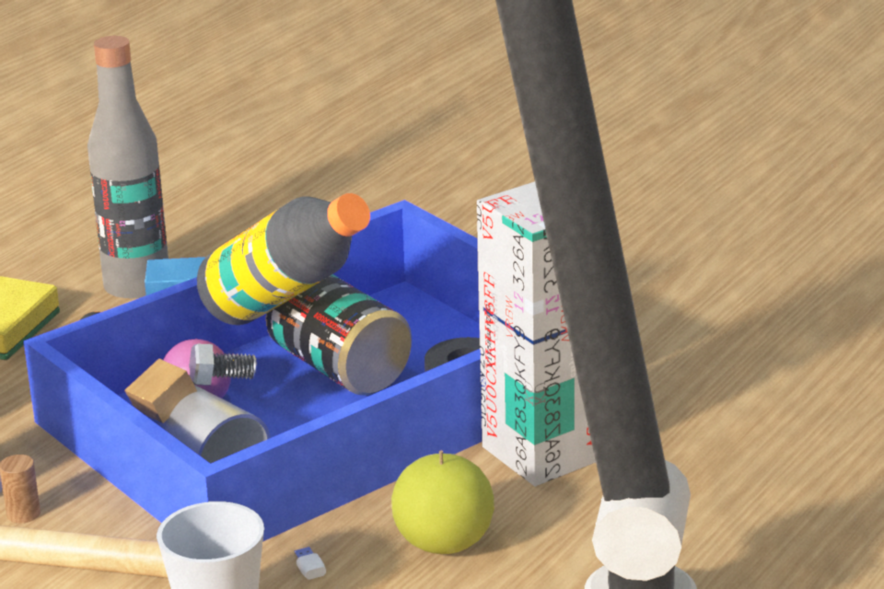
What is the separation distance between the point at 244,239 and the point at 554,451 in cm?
29.9

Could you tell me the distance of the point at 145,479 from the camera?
64.86 inches

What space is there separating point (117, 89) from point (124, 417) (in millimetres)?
362

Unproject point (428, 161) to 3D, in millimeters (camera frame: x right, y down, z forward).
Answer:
(-13, -132, 2198)

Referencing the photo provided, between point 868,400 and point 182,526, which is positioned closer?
point 182,526

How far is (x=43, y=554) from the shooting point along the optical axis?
5.218 ft

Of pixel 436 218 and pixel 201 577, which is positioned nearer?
pixel 201 577

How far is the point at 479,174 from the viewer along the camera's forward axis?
7.113ft

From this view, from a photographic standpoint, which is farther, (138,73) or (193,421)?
(138,73)

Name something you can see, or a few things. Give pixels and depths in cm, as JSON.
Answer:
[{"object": "can", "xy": [343, 335], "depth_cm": 176.0}, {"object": "block", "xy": [160, 390], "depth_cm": 166.7}]

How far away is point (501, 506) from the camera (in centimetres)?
165.6

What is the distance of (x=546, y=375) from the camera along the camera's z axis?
1638 millimetres

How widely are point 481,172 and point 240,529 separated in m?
0.72

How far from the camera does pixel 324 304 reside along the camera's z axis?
1790mm

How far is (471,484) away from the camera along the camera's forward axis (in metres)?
1.57

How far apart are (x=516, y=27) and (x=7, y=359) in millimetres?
729

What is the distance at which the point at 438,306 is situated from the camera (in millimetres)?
1926

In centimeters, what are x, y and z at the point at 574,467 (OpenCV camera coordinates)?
(10.1, 13.3, 169.3)
